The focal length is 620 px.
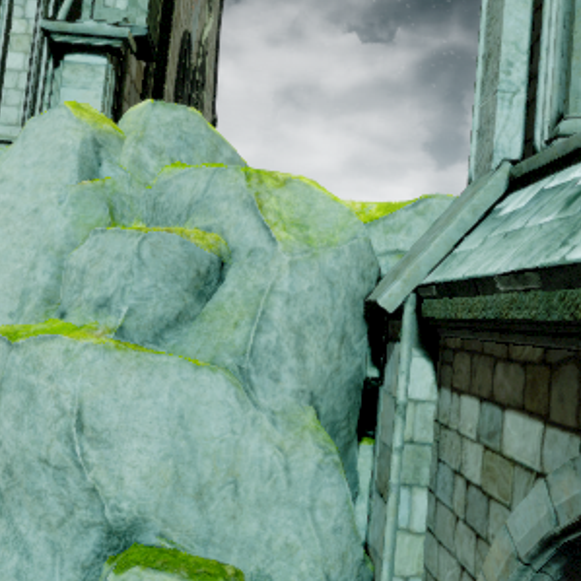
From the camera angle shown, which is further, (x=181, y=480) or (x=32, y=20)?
(x=32, y=20)

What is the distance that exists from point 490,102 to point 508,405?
3431 mm

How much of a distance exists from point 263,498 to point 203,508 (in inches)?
21.6

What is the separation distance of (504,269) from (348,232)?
2357mm

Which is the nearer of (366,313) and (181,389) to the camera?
(181,389)

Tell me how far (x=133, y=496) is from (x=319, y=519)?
68.0 inches

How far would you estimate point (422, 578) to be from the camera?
5.98 metres

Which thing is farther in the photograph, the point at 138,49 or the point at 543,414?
the point at 138,49

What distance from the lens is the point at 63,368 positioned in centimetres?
514

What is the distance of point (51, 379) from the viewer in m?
5.17

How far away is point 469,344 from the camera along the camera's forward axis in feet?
17.6

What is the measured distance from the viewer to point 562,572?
3820mm

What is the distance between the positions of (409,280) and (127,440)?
294 centimetres

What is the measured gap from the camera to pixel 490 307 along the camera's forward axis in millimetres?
4524

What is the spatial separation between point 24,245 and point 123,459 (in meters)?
3.19

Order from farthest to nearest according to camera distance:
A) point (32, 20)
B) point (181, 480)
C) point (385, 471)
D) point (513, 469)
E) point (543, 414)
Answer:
point (32, 20) > point (385, 471) > point (181, 480) > point (513, 469) > point (543, 414)

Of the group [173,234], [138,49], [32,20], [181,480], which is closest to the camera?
[181,480]

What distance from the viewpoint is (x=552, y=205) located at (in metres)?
4.65

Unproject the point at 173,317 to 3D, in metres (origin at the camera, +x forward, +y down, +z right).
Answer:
(5.97, 0.26, -1.16)

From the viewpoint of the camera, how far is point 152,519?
5.13m

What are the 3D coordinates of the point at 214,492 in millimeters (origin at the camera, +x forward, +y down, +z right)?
(5403, 1736, -680)

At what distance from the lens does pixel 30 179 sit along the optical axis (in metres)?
7.16

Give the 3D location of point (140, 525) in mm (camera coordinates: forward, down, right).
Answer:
(5091, 1930, -1253)
